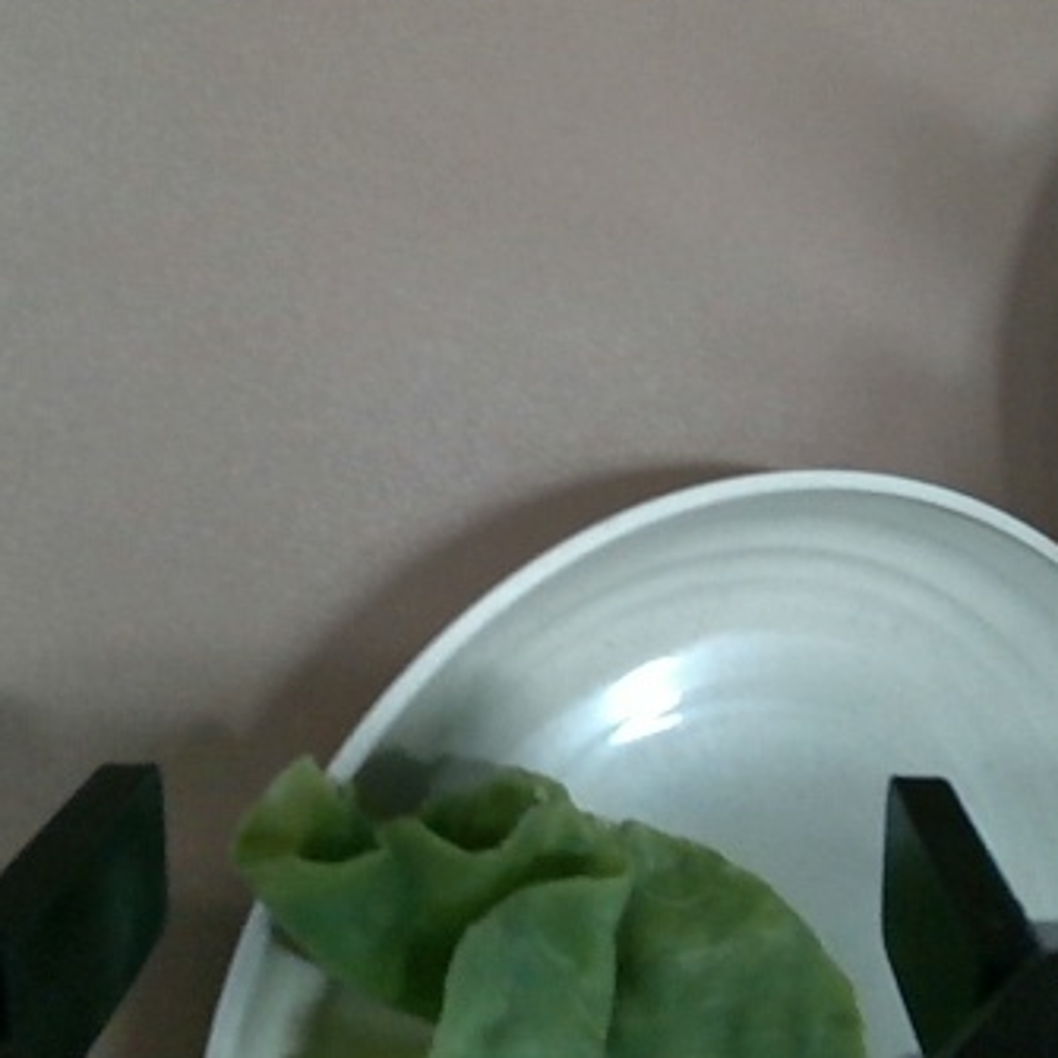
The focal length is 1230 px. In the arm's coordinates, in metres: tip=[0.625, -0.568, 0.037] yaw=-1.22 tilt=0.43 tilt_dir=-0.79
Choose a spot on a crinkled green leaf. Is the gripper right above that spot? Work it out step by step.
Crinkled green leaf: at (547, 955)
Spot straight below the gripper: (488, 802)
Error right in the image ≈ 0.005 m
Error up in the image ≈ -0.020 m
Image right, in the arm's axes = (cos(yaw), sin(yaw)) = (cos(-1.22), sin(-1.22)) = (0.344, -0.939)
Image up, in the arm's axes = (-sin(yaw), cos(yaw)) = (0.939, 0.344)
Move = error right × image right + error up × image up = 0.005 × (0.344, -0.939) + (-0.020) × (0.939, 0.344) = (-0.017, -0.012) m
Target = tip + move = (0.625, -0.568) + (-0.017, -0.012) = (0.608, -0.580) m
Length of the move = √((-0.017)² + (-0.012)²) = 0.021 m
Lined up (within 0.02 m)? 0.021 ≥ 0.02, so no
